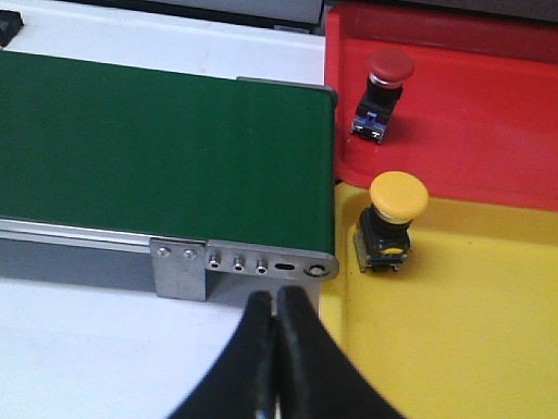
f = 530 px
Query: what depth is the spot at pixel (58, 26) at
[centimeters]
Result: 53.5 centimeters
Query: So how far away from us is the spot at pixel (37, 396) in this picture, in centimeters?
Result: 32.2 centimeters
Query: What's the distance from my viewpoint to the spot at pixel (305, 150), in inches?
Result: 14.7 inches
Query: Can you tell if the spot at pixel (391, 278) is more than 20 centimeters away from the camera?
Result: yes
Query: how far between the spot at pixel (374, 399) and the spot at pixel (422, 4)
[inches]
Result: 21.4 inches
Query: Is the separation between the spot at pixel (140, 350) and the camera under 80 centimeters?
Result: yes
